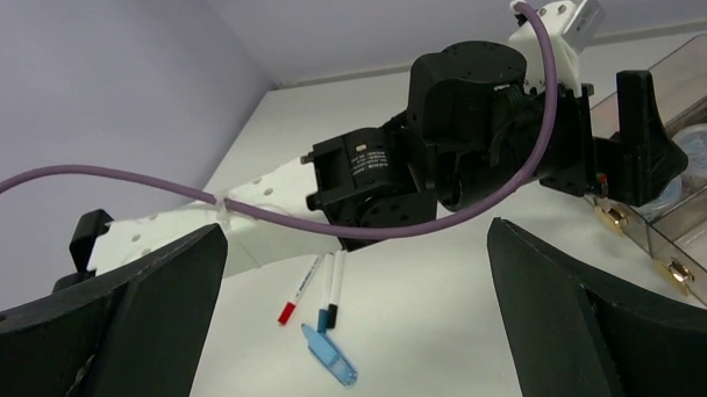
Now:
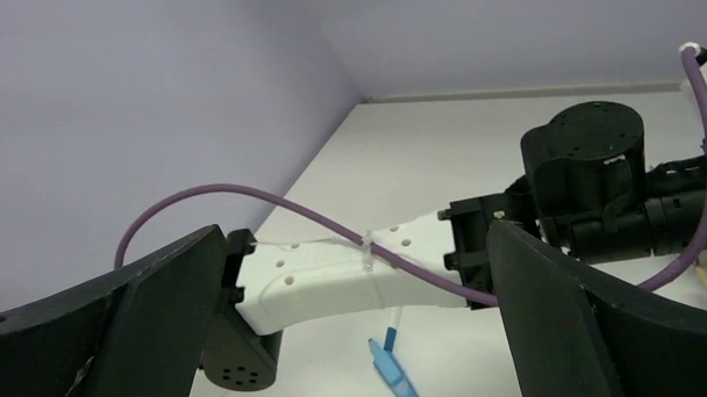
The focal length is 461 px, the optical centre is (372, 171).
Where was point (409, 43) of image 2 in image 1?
[313, 24]
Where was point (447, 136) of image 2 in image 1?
[360, 114]
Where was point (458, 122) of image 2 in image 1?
[370, 99]
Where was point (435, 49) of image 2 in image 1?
[339, 28]
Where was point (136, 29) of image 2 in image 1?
[1, 26]
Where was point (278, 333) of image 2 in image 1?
hidden
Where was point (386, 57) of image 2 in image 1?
[291, 40]
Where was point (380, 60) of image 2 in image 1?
[286, 44]
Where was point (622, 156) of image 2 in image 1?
moved
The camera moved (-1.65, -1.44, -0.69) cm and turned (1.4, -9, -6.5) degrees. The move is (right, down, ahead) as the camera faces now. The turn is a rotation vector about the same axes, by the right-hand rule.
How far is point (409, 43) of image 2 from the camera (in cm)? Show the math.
In image 1: (313, 24)
Lens distortion: small
Without the rotation = (313, 24) rotated by (-1.4, 9, 6.5) degrees = (402, 35)
Shift in y = 35 - 43 = -8 px, too small to triangulate
Depth ≈ 95.7 cm
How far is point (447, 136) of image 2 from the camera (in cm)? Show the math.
In image 1: (360, 114)
Lens distortion: small
Without the rotation = (360, 114) rotated by (-1.4, 9, 6.5) degrees = (439, 128)
Shift in x = 439 - 447 = -8 px, too small to triangulate
Depth ≈ 86.6 cm
